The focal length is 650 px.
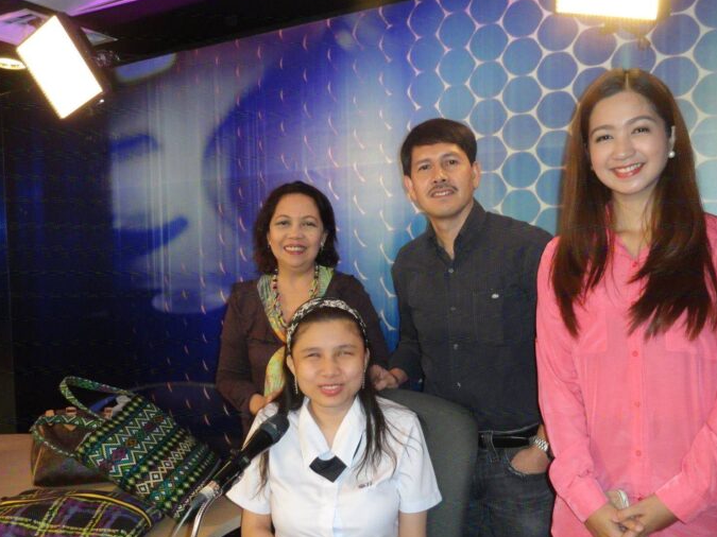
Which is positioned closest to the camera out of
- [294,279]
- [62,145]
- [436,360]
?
[436,360]

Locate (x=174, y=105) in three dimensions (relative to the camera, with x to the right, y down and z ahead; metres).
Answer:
(-1.03, -0.92, 3.75)

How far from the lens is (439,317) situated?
6.85ft

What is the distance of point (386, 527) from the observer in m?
1.55

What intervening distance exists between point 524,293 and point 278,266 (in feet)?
3.41

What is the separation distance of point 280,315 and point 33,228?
9.33 feet

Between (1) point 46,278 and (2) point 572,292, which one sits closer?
(2) point 572,292

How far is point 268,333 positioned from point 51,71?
184 cm

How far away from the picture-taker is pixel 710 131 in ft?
7.59

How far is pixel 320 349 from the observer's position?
163 cm

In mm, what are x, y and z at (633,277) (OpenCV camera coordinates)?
(590, 19, 1374)

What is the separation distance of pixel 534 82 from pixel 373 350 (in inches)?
51.2

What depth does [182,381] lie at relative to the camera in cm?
378

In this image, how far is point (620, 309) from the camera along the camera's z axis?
138cm

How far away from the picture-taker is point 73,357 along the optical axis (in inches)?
173

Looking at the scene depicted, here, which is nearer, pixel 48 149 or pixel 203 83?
pixel 203 83

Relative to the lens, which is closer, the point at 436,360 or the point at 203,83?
the point at 436,360

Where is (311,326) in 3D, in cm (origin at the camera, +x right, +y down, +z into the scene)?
(-12, 15, 166)

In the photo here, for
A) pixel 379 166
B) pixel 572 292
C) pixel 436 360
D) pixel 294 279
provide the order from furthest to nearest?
pixel 379 166 > pixel 294 279 > pixel 436 360 > pixel 572 292

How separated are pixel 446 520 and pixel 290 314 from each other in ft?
3.75

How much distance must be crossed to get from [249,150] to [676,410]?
2653mm

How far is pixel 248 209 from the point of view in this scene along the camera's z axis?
3.49 metres

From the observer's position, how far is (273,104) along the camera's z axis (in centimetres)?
338
